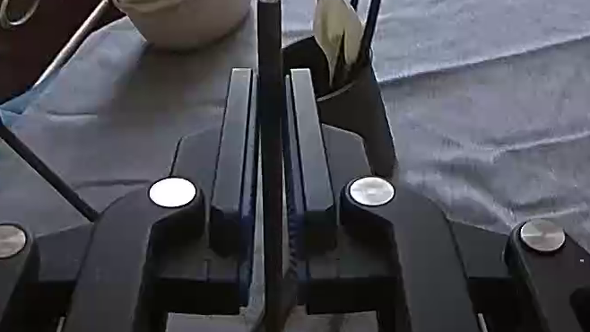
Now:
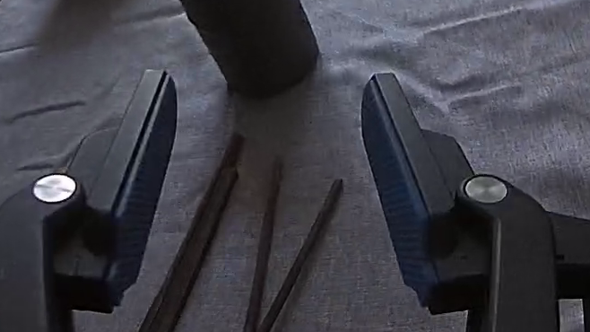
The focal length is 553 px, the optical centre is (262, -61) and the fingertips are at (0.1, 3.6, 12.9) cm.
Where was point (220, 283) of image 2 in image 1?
out of view
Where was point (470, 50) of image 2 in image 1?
[543, 172]
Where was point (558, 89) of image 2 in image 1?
out of view
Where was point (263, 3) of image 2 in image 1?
[355, 118]
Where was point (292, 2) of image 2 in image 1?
[380, 116]
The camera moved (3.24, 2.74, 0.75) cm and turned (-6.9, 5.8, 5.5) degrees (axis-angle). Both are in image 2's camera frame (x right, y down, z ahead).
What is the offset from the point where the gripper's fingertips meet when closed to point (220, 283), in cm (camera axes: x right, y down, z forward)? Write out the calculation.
In image 1: out of view, so can't triangulate
Estimated depth: about 26.9 cm
Right of the camera: about -2.4 cm
Down from the camera: about 19.5 cm
From the fingertips = (right, down, depth) - fingertips = (-2.4, 19.5, 26.9) - (0.1, 3.6, 12.9) = (-2.5, 15.9, 14.0) cm
Between the fingers? no
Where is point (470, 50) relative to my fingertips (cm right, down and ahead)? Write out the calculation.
In image 1: (543, 172)
Lens distortion: too large to triangulate
Estimated depth: about 34.6 cm
Right of the camera: about 13.9 cm
Down from the camera: about 7.4 cm
From the fingertips = (right, down, depth) - fingertips = (13.9, 7.4, 34.6) - (0.1, 3.6, 12.9) = (13.8, 3.8, 21.7) cm
Between the fingers? no
